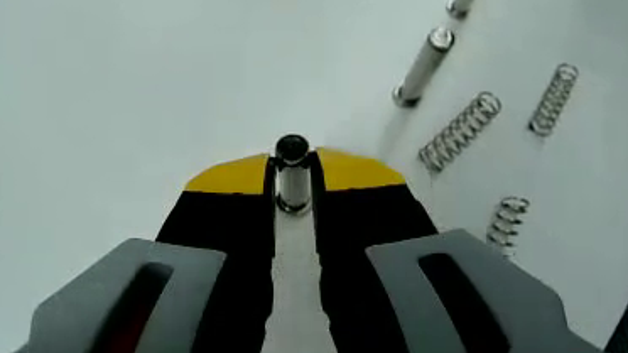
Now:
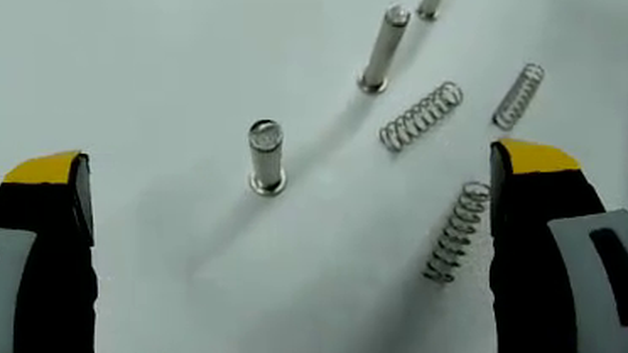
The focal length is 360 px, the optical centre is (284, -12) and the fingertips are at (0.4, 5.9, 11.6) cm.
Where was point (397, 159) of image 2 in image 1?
[438, 178]
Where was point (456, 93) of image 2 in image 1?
[494, 104]
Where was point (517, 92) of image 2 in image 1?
[552, 95]
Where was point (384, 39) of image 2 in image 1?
[425, 62]
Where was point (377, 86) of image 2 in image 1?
[414, 101]
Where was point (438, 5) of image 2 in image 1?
[470, 5]
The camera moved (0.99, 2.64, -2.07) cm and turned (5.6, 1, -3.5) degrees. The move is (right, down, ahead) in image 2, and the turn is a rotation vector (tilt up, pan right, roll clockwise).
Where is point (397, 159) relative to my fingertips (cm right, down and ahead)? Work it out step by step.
Same point in image 1: (438, 178)
Lens distortion: too large to triangulate
Estimated depth ≈ 16.4 cm
Right of the camera ≈ 5.8 cm
Down from the camera ≈ 8.8 cm
Offset = (right, down, depth) - fingertips = (5.8, 8.8, 16.4) - (0.4, 5.9, 11.6) = (5.4, 2.9, 4.8) cm
Between the fingers? no
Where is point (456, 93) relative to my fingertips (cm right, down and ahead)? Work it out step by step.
Same point in image 1: (494, 104)
Lens distortion: too large to triangulate
Estimated depth ≈ 18.7 cm
Right of the camera ≈ 10.1 cm
Down from the camera ≈ 6.2 cm
Offset = (right, down, depth) - fingertips = (10.1, 6.2, 18.7) - (0.4, 5.9, 11.6) = (9.7, 0.3, 7.1) cm
Between the fingers? no
